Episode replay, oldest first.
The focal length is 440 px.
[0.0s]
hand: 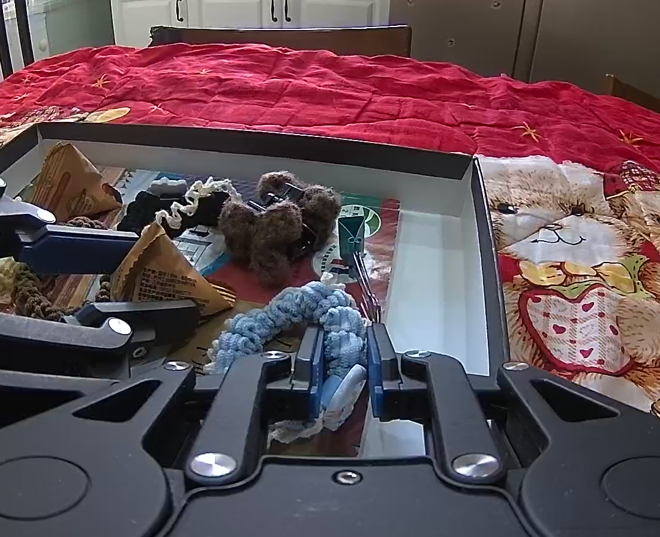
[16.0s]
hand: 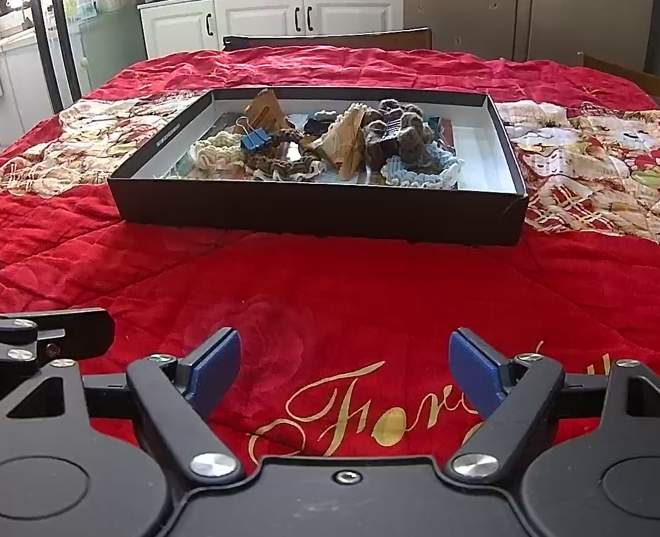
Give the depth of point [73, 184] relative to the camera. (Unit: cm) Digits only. 41.7
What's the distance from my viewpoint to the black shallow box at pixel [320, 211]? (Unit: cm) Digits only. 31.1
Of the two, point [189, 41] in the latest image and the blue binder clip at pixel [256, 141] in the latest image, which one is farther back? point [189, 41] in the latest image
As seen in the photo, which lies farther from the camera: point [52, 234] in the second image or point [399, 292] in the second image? point [52, 234] in the second image
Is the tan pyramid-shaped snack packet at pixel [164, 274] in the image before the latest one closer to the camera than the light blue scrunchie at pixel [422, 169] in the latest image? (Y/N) Y
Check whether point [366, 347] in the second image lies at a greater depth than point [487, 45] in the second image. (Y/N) N
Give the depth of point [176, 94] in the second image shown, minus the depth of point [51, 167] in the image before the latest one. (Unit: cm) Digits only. 39.2
